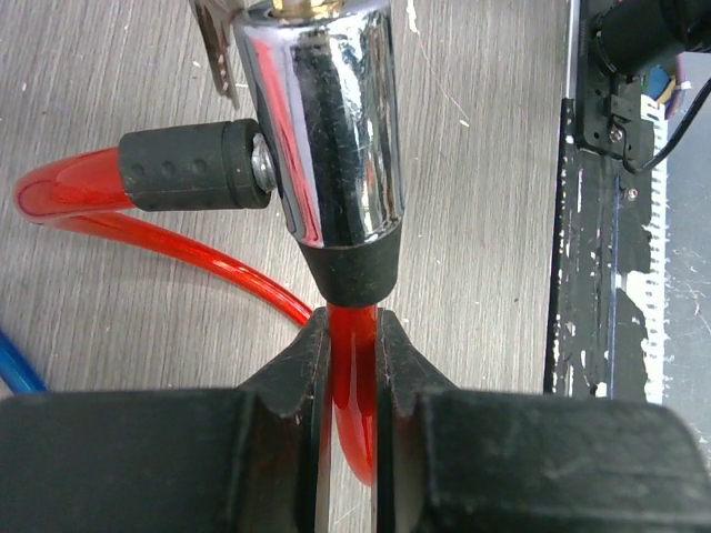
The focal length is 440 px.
> camera to the spot at (531, 182) distance pls
Answer in centimetres.
35.4 cm
> Estimate the extra distance from the camera to the spot at (79, 111) compared with the spot at (318, 361). Answer in centimetres.
14.2 cm
> What's the distance from my viewpoint to the spot at (402, 278)? Answer in centimetres.
30.3 cm
> From the camera's viewpoint, is the spot at (204, 99) closer in than the spot at (350, 53)? Write 1 for yes and 0 for no.
0
> Can you tell how far the spot at (550, 126) is from the camera? Answer in centimetres.
36.7 cm
